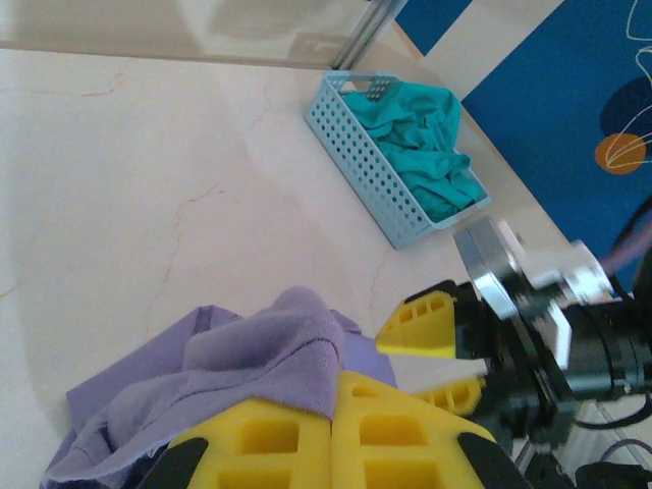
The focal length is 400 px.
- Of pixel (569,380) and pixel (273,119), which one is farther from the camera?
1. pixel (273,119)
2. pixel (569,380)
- 1
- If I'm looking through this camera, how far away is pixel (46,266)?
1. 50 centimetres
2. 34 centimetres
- 2
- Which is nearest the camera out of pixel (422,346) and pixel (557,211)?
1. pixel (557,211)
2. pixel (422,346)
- 2
